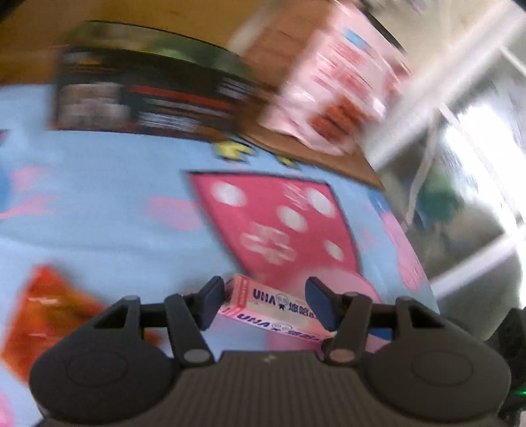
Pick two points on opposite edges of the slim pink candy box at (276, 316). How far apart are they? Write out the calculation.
Physical size ~ 2.7 cm
Opposite edges: (271, 331), (286, 293)
Size in the image = sqrt((286 - 271)**2 + (331 - 293)**2) = 41 px
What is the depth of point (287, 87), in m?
0.302
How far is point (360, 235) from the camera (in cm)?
30.6
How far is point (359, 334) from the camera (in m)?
0.068
